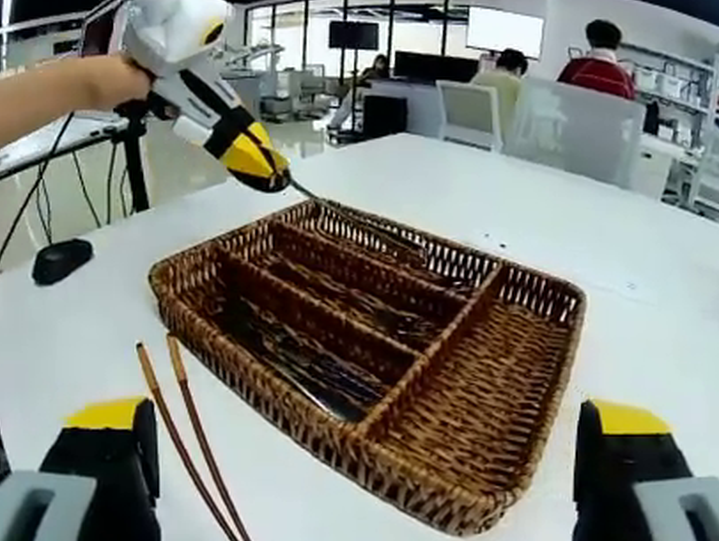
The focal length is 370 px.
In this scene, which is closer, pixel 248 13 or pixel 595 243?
pixel 595 243

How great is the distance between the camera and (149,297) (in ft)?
1.186

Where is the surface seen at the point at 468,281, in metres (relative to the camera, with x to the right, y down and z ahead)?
(0.115, 0.012, 0.383)

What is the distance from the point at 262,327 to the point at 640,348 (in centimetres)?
39.0

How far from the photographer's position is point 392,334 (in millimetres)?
327

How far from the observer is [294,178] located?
2.274 feet

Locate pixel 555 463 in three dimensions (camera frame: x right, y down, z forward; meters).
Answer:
(0.141, 0.143, 0.219)

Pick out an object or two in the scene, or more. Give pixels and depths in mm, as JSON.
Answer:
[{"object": "thin metal utensil", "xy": [356, 220], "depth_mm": 455}, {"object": "black mouse", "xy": [62, 259], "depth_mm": 369}, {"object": "wicker cutlery basket", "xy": [479, 485], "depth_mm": 206}]

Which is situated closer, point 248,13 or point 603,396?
point 603,396

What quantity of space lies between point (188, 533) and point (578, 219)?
28.43 inches

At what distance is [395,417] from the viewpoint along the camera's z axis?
0.244 meters

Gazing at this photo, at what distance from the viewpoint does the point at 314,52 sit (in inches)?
195.86

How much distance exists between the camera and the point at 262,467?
0.219 meters

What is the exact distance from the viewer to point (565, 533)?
17.0cm

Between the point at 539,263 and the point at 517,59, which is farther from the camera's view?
the point at 517,59

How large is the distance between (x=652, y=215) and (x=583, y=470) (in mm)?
884

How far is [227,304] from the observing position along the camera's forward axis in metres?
0.353

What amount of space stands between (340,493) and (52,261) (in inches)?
16.94
